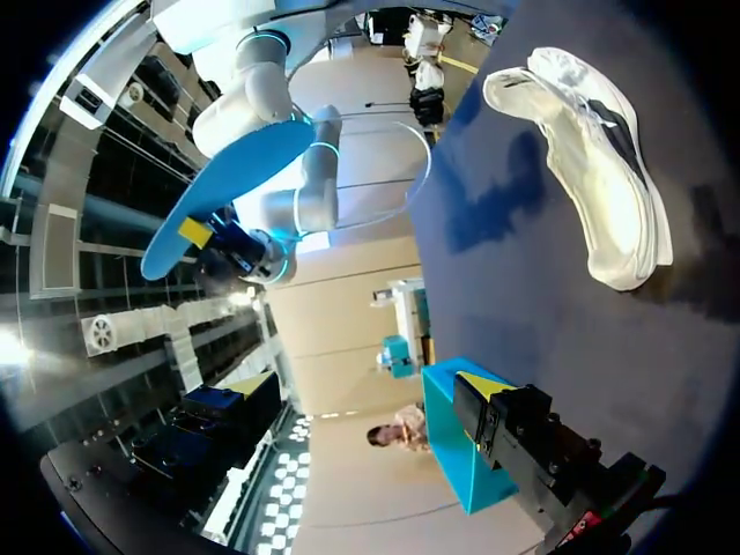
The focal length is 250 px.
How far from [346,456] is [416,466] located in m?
0.736

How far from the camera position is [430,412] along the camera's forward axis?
64.0 cm

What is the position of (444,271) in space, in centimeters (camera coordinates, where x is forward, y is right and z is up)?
(76.8, 24.9, 3.9)

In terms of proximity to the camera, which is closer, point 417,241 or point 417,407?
point 417,241

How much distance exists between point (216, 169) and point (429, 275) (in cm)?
84.4

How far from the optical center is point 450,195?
617mm

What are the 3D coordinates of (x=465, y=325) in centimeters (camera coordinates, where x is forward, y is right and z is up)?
(66.2, 28.2, -12.2)

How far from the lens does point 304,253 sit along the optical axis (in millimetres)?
2203

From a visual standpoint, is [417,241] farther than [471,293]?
Yes

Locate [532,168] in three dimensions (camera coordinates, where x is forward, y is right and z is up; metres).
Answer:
(0.290, 0.260, 0.181)

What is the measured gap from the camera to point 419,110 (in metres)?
1.895

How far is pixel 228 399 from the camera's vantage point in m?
0.068

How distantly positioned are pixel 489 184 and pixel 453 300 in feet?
1.290

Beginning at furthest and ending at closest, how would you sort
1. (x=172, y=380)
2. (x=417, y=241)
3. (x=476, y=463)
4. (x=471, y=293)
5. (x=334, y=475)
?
(x=172, y=380)
(x=334, y=475)
(x=417, y=241)
(x=471, y=293)
(x=476, y=463)

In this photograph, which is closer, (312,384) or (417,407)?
(417,407)

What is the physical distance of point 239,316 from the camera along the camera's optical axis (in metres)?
5.719

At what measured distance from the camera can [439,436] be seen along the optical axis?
2.152 feet

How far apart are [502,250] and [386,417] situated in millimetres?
2554

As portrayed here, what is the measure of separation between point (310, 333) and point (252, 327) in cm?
456.8

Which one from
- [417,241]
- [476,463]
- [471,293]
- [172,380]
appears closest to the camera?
[476,463]

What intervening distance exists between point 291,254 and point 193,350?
4824mm

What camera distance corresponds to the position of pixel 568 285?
0.880 ft

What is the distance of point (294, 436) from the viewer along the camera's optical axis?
490.1 cm
